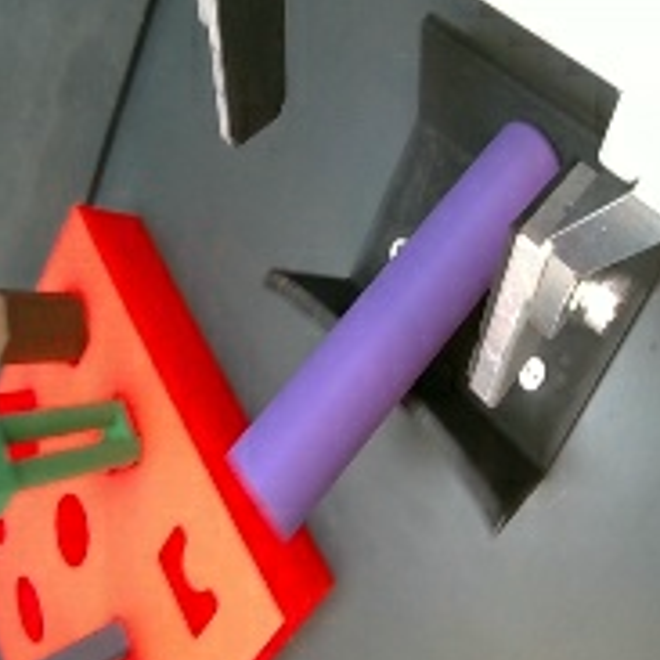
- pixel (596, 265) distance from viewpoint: 10 cm
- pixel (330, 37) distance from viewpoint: 31 cm
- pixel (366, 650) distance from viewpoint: 30 cm
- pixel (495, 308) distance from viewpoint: 13 cm
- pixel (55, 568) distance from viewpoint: 36 cm
